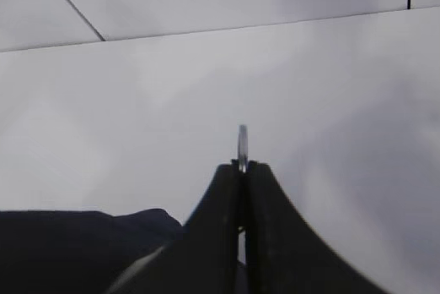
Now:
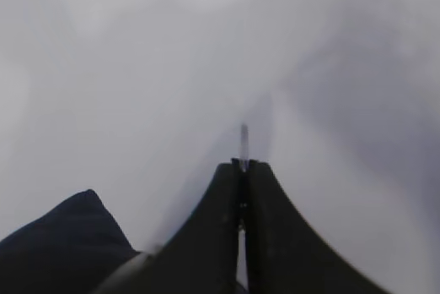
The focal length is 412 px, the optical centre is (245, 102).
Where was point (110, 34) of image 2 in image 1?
[180, 119]
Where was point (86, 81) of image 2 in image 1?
[157, 158]
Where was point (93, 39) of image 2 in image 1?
[165, 122]
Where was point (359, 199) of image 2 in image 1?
[401, 288]
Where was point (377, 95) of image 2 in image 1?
[417, 190]
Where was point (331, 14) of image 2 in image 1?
[375, 115]
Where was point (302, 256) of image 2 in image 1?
on the gripper
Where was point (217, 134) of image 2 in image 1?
hidden
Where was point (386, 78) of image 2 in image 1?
[426, 176]
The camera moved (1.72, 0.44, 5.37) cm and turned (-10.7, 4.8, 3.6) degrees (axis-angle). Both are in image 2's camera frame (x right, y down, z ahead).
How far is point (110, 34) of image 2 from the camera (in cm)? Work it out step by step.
In image 1: (180, 119)
Lens distortion: small
With the camera's turn undone = (180, 119) rotated by (10.7, -4.8, -3.6) degrees = (142, 47)
Disparity in x = 142 - 110 = 32 px
Pixels from centre = 142 - 245 = -103 px
Depth = (focal length * move right - pixels from centre * move ahead) / disparity = (412 * 1.72 - (-103) * 5.37) / 32 = (708.64 - (-553.11)) / 32 = 1261.75 / 32 = 39.4 cm
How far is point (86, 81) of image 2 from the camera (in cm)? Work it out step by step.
In image 1: (157, 158)
Lens distortion: small
With the camera's turn undone = (157, 158) rotated by (10.7, -4.8, -3.6) degrees = (122, 88)
Disparity in x = 122 - 86 = 36 px
Pixels from centre = 122 - 245 = -123 px
Depth = (focal length * move right - pixels from centre * move ahead) / disparity = (412 * 1.72 - (-123) * 5.37) / 36 = (708.64 - (-660.51)) / 36 = 1369.15 / 36 = 38.0 cm
